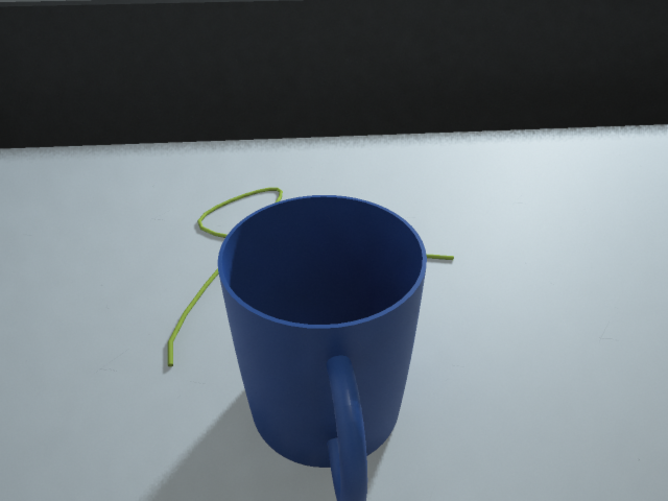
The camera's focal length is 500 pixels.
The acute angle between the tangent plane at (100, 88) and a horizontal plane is 90 deg.
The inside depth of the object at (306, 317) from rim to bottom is 10.2 centimeters.
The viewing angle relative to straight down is 51 deg.
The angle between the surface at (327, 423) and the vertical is 2 deg.
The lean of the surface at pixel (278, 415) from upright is 2 deg.
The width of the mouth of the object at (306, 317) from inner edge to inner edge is 8.6 centimeters.
